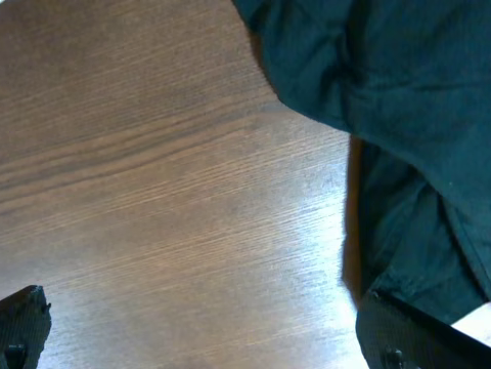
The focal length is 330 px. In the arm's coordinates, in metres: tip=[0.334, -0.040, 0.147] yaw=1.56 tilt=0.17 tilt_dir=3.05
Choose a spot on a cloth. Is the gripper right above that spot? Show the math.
Cloth: pixel (406, 72)
Where the gripper would land: (200, 174)
Error right in the picture ≈ 0.127 m
Error up in the picture ≈ 0.072 m
Picture right, in the arm's axes = (cos(yaw), sin(yaw)) = (cos(1.56), sin(1.56)) = (0.011, 1.000)
Picture up, in the arm's axes = (-sin(yaw), cos(yaw)) = (-1.000, 0.011)
Move = error right × picture right + error up × picture up = 0.127 × (0.011, 1.000) + 0.072 × (-1.000, 0.011) = (-0.071, 0.128) m
New position = tip + move = (0.334, -0.040) + (-0.071, 0.128) = (0.263, 0.088) m
Length of the move = √((-0.071)² + 0.128²) = 0.146 m
Lined up (within 0.02 m)? 0.146 ≥ 0.02, so no
